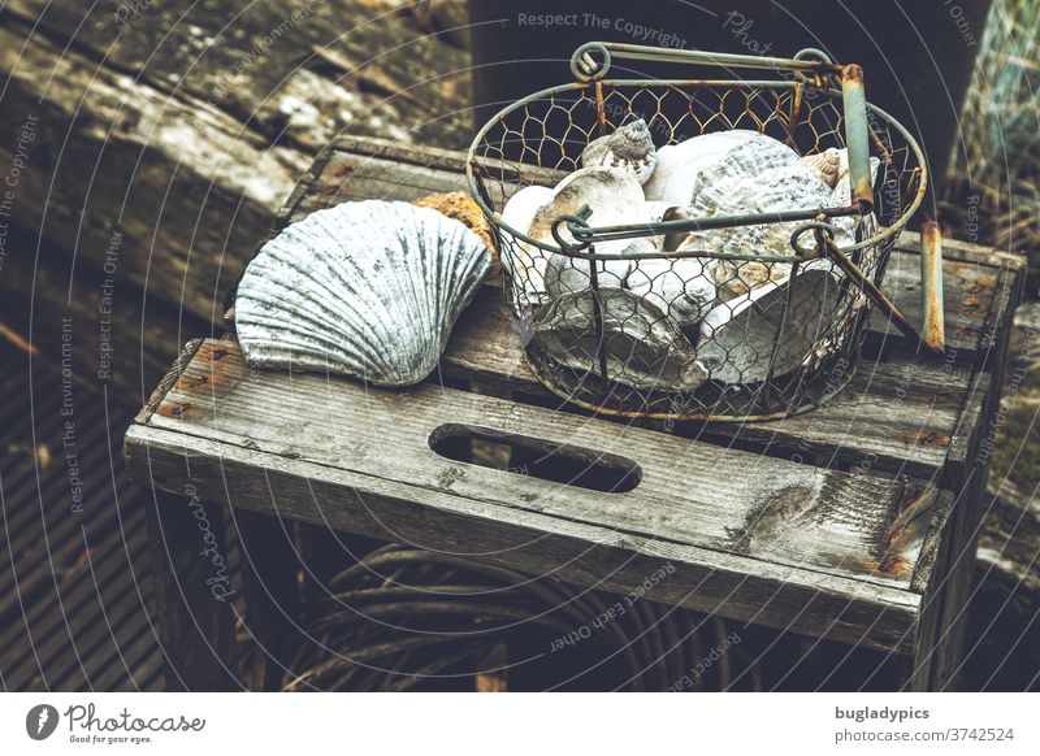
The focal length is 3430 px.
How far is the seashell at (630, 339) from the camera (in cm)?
155.1
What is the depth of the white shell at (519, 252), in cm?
158.6
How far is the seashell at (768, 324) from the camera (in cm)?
154.4
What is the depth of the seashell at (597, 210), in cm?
157.8
